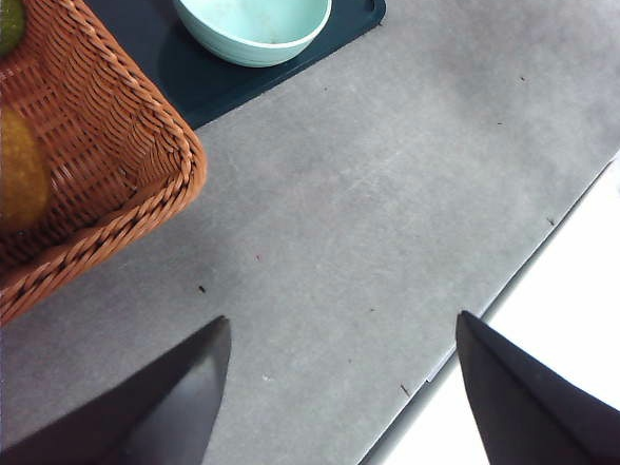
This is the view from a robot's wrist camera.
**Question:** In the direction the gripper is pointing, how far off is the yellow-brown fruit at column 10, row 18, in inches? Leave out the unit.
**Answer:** 7.9

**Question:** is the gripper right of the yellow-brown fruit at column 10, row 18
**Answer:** Yes.

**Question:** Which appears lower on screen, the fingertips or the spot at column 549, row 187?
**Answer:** The fingertips.

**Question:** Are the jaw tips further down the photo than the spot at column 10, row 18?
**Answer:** Yes.

